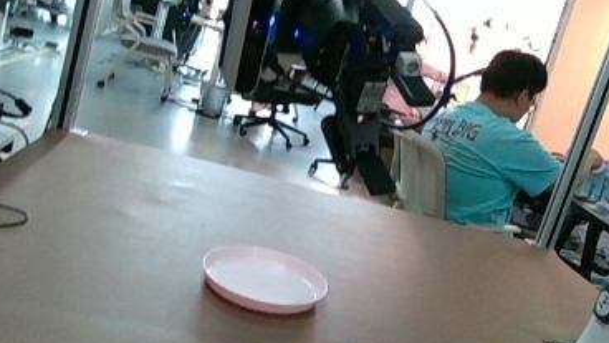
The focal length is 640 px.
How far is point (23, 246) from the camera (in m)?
0.852
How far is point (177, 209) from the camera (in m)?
1.170
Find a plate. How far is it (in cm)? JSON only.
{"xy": [258, 277], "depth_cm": 94.9}
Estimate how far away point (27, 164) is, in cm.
115.0
